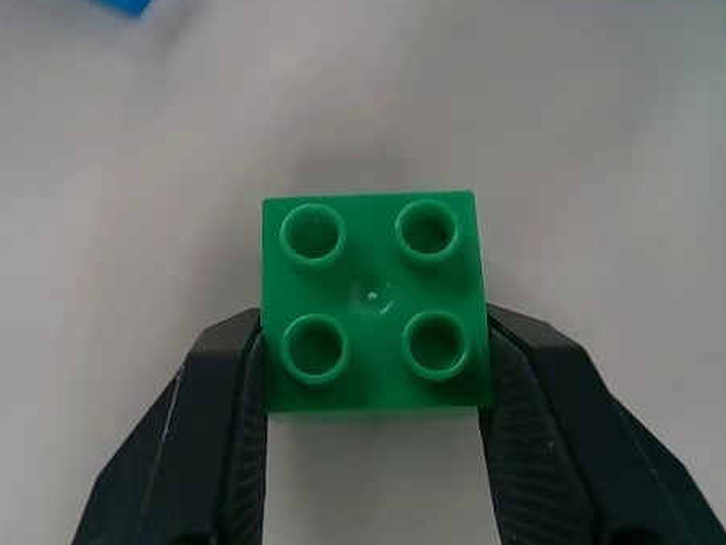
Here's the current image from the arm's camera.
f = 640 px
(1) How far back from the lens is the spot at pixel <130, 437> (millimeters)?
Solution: 67
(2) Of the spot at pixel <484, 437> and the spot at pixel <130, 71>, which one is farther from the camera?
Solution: spot at pixel <130, 71>
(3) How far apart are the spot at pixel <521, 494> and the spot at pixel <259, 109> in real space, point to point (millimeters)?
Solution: 81
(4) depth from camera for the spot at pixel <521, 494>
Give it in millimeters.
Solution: 74
